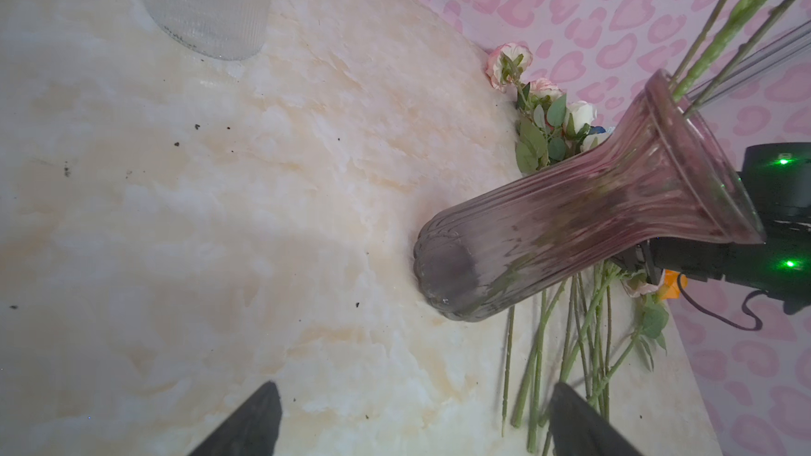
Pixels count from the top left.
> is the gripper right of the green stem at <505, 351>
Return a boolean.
false
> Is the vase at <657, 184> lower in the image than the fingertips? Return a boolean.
false
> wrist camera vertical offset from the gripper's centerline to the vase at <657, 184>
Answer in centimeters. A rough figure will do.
up: 4
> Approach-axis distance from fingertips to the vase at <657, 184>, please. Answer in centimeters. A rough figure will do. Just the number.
8
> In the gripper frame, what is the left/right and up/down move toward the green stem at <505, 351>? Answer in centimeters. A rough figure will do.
right: 10, down: 17
